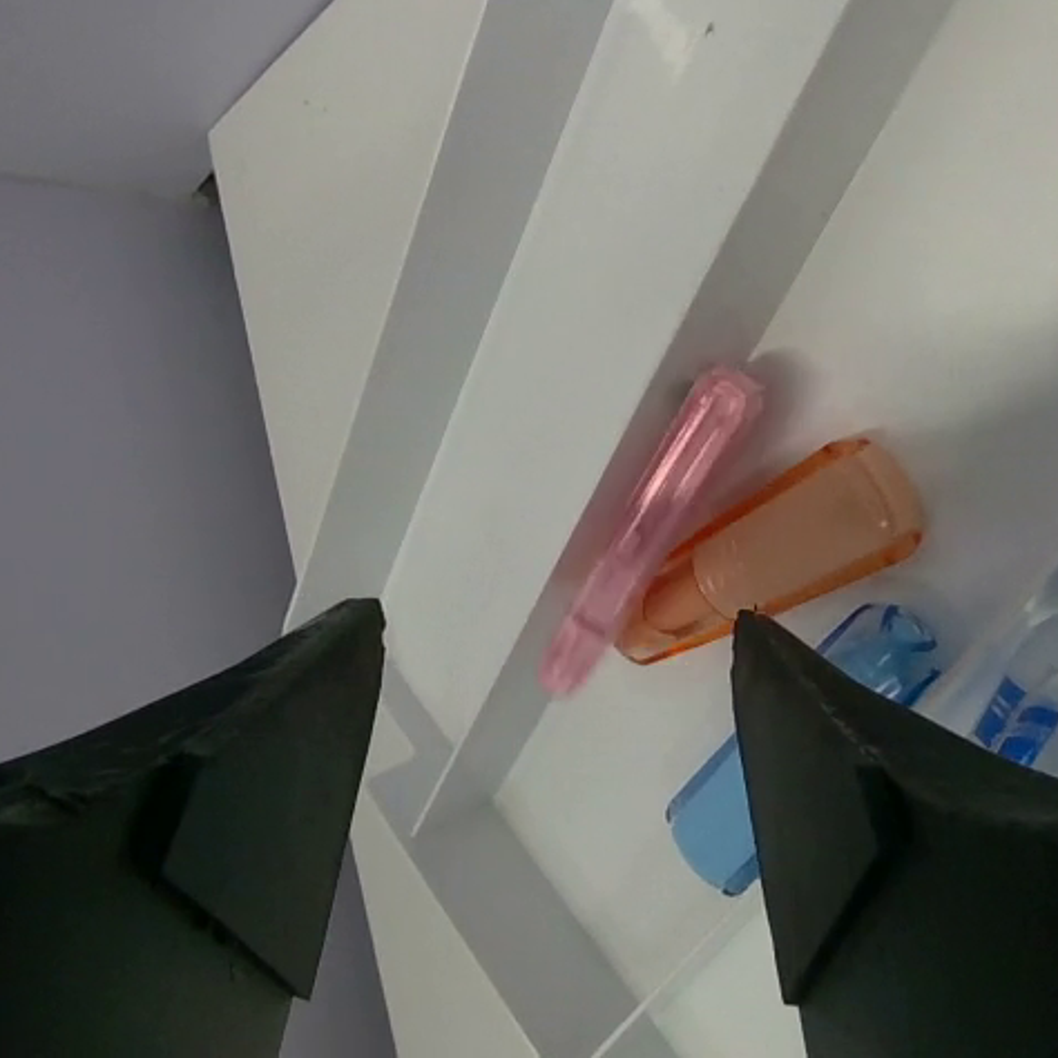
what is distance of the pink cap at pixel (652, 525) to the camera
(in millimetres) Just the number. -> 198
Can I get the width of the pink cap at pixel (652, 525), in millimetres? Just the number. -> 13
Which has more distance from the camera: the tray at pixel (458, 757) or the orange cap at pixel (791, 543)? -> tray
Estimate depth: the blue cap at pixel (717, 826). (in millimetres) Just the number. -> 204
